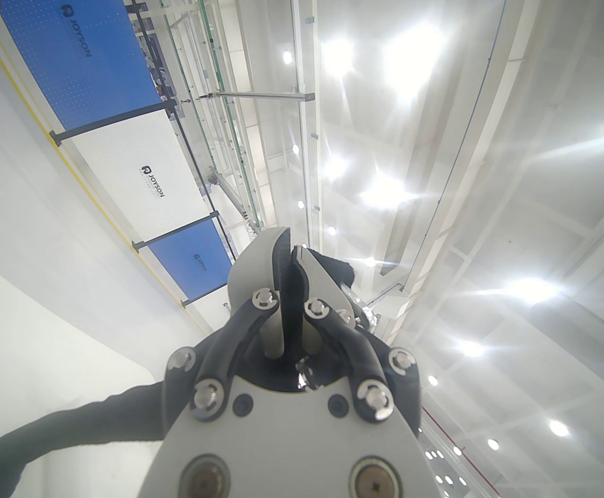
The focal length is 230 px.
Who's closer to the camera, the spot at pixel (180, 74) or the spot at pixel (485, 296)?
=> That would be the spot at pixel (485, 296).
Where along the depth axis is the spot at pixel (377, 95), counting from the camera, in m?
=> The camera is 3.4 metres from the spot at pixel (377, 95).
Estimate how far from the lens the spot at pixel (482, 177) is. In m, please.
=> Looks like 3.2 metres.
